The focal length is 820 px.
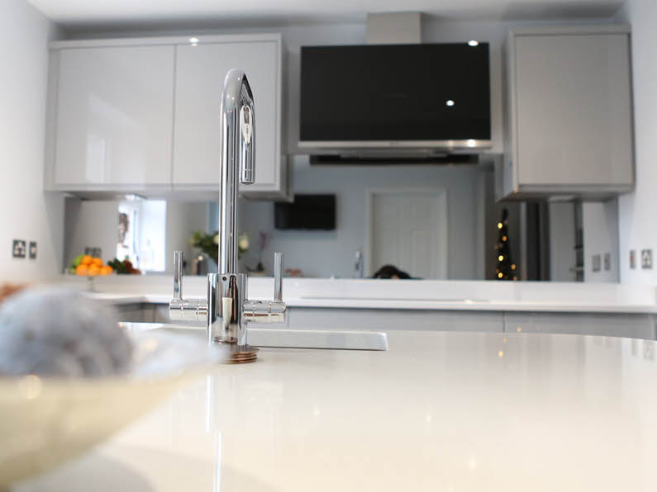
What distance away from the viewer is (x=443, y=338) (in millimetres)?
1658

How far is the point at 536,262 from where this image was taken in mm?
4524

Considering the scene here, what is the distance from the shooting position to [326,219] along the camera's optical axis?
452 cm

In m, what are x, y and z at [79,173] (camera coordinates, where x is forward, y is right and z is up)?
(4.36, -1.37, 0.40)

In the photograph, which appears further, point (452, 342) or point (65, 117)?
point (65, 117)

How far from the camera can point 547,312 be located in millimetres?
3746

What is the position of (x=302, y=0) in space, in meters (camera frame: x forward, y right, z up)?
(4.15, -0.13, 1.26)

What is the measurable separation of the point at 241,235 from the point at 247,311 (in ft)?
10.2

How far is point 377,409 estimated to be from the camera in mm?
741

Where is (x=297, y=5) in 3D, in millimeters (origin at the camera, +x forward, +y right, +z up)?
(4218, -159, 1258)

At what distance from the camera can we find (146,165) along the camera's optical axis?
432 cm

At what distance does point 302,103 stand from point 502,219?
125 centimetres

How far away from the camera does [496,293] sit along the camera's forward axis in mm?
4449

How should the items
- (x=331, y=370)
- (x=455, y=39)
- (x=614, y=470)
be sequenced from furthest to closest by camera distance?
(x=455, y=39) → (x=331, y=370) → (x=614, y=470)

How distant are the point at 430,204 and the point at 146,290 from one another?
5.39 feet

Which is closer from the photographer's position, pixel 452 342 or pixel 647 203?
pixel 452 342

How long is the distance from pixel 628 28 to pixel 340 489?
426 cm

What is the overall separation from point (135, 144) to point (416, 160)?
5.07 feet

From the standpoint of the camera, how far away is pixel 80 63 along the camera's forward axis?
437cm

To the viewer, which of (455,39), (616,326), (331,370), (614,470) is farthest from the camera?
(455,39)

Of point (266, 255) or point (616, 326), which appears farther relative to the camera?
point (266, 255)

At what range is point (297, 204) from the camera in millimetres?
4533

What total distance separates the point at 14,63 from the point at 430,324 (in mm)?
2433
